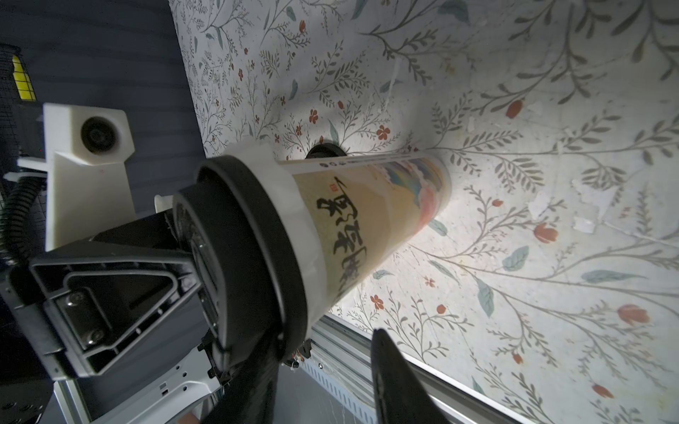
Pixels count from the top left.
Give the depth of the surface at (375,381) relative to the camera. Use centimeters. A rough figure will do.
9 cm.
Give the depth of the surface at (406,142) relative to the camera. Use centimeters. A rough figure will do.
21 cm.
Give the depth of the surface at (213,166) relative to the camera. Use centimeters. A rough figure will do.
8 cm.
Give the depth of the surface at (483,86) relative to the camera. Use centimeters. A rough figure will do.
16 cm.
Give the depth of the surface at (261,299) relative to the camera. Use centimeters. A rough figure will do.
8 cm.
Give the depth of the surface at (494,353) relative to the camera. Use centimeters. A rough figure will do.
20 cm.
